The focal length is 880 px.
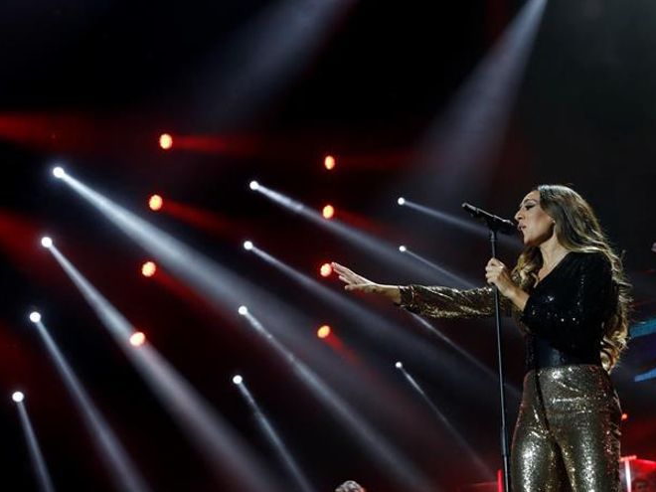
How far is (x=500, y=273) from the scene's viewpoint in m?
2.89

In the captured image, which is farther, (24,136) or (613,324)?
(24,136)

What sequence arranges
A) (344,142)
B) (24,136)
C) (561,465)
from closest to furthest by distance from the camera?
(561,465), (24,136), (344,142)

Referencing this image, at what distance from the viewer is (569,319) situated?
9.26 feet

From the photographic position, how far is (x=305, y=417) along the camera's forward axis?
11.2m

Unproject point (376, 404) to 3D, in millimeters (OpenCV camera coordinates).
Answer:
(637, 2088, 11571)

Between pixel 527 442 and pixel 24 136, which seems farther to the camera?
pixel 24 136

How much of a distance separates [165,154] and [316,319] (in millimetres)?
3042

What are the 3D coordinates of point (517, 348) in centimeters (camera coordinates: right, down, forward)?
(256, 139, 1180)

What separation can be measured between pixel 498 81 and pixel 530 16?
85 centimetres

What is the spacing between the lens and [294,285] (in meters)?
10.4

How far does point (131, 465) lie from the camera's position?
1006 cm

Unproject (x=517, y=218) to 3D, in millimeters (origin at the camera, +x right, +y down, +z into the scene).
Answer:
(681, -100, 3136)

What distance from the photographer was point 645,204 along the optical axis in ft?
33.4

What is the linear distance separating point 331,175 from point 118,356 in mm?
3098

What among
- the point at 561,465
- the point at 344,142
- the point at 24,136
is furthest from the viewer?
the point at 344,142

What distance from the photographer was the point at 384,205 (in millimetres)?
10593

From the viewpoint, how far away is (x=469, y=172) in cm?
1077

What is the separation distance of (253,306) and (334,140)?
2181 millimetres

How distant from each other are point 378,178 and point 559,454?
769cm

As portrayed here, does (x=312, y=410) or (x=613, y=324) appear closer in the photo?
(x=613, y=324)

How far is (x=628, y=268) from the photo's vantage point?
34.5 ft

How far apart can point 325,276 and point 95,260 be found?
2.79 meters
